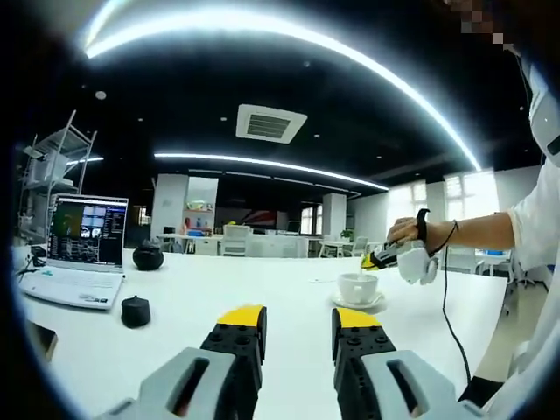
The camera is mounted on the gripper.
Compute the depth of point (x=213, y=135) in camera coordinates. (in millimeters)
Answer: 2809 mm
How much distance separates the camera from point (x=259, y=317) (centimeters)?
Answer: 9.1 cm
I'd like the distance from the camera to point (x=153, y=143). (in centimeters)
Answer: 272.1 cm
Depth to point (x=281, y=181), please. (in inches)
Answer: 218.3 in
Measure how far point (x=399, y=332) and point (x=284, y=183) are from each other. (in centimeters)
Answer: 556.7 cm
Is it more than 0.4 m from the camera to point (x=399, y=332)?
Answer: no
